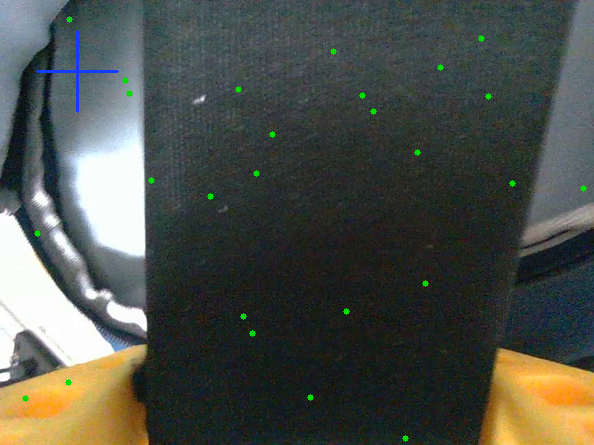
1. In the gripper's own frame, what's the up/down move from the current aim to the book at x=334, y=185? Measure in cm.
Looking through the wrist camera, the vertical separation between the gripper's forward line and the book at x=334, y=185 is 5.2 cm up.
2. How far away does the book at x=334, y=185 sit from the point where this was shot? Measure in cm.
The book at x=334, y=185 sits 6.1 cm from the camera.
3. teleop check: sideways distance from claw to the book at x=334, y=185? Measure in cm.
The left/right gap between the gripper fingers and the book at x=334, y=185 measures 0.5 cm right.
